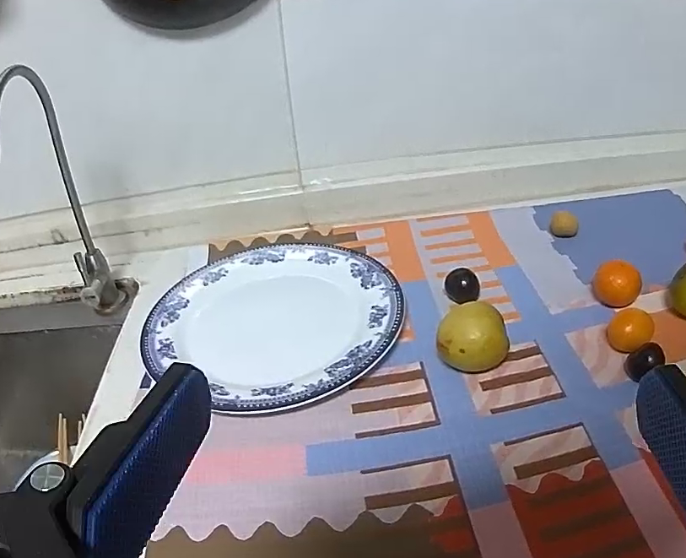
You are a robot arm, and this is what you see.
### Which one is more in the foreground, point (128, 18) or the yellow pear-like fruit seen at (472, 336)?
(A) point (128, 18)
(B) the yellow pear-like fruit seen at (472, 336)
B

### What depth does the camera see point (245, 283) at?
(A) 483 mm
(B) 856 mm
A

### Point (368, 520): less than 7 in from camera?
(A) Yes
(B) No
B

